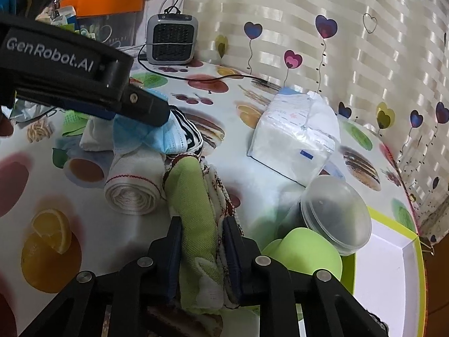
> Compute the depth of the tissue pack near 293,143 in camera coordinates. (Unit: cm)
19.1
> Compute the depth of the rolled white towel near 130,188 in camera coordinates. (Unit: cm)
13.7
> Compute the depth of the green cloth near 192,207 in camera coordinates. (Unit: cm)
11.6
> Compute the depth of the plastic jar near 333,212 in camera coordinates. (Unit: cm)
12.2
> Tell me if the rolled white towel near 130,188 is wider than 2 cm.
yes
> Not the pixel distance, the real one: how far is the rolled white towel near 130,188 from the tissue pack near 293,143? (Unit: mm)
160
